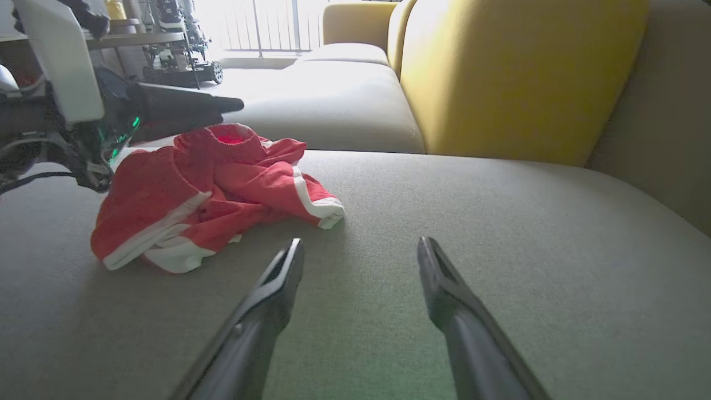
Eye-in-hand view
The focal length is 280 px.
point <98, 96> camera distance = 159 mm.
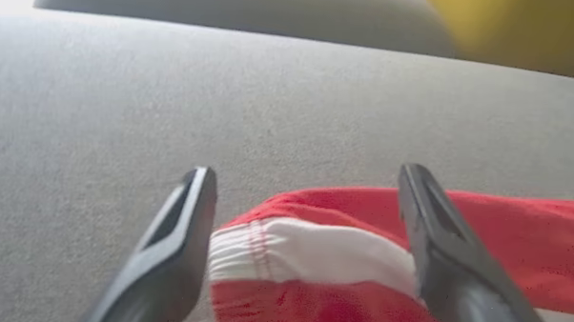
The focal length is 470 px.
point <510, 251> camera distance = 189 mm.
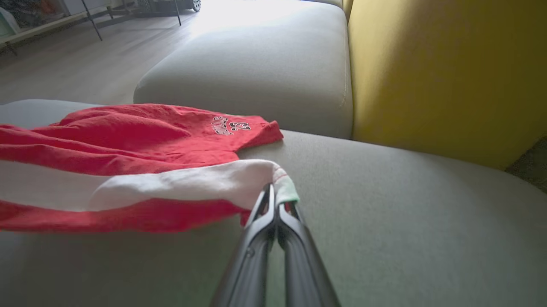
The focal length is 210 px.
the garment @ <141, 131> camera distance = 274 mm.
